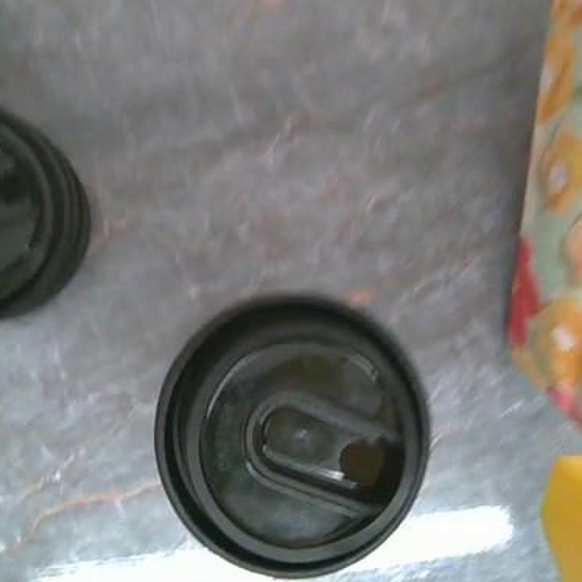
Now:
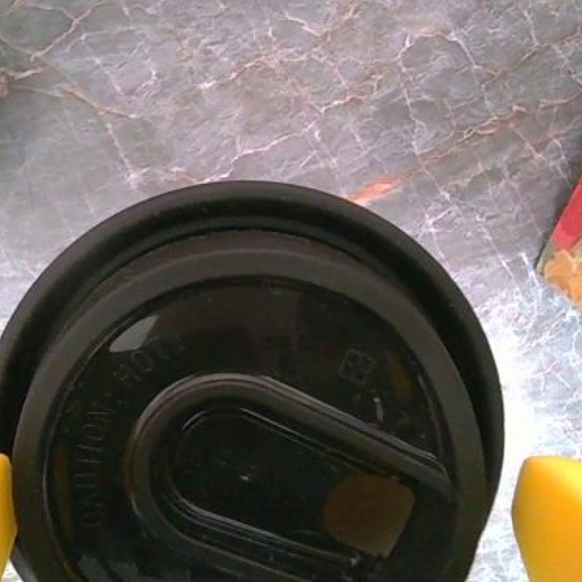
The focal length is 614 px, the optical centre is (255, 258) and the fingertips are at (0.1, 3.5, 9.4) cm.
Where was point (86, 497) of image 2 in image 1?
[222, 453]
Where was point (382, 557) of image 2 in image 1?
[371, 486]
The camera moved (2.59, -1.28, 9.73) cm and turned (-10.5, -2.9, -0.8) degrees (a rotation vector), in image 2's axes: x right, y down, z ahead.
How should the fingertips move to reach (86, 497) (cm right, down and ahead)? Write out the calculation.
Same point in image 1: (222, 453)
Lens distortion: small
Corrected for the turn = (222, 453) rotated by (10.5, 2.9, 0.8) degrees = (252, 334)
Disparity in x = 252 − 86 = 166 px
Pixels from centre = 252 − 255 = -3 px
Depth = (focal length × move right − pixels from centre × move ahead) ÷ disparity = (614 × 2.59 − (-3) × 9.73) ÷ 166 = (1590.26 − (-29.19)) ÷ 166 = 1619.45 ÷ 166 = 9.8 cm
Right of the camera = (x − centre x) × depth ÷ focal length = (86 − 255) × 9.8 ÷ 614 = -2.7 cm
Down from the camera = (y − centre y) × depth ÷ focal length = (497 − 258) × 9.8 ÷ 614 = 3.8 cm
Offset = (right, down, depth) − fingertips = (-2.7, 3.8, 9.8) − (0.1, 3.5, 9.4) = (-2.8, 0.3, 0.4) cm
Would closing now pinch that exact spot? maybe
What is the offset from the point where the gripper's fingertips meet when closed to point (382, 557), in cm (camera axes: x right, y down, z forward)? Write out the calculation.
Same point in image 1: (371, 486)
Lens distortion: small
Corrected for the turn = (371, 486) rotated by (10.5, 2.9, 0.8) degrees = (395, 368)
Disparity in y = 368 − 557 = -189 px
Pixels from centre = 368 − 258 = 110 px
Depth = (focal length × move down − pixels from centre × move ahead) ÷ disparity = (614 × (-1.28) − 110 × 9.73) ÷ (-189) = (-785.92 − 1070.3) ÷ (-189) = -1856.22 ÷ (-189) = 9.8 cm
Right of the camera = (x − centre x) × depth ÷ focal length = (382 − 255) × 9.8 ÷ 614 = 2.0 cm
Down from the camera = (y − centre y) × depth ÷ focal length = (557 − 258) × 9.8 ÷ 614 = 4.8 cm
Offset = (right, down, depth) − fingertips = (2.0, 4.8, 9.8) − (0.1, 3.5, 9.4) = (1.9, 1.3, 0.4) cm
Would closing now pinch that exact spot? maybe
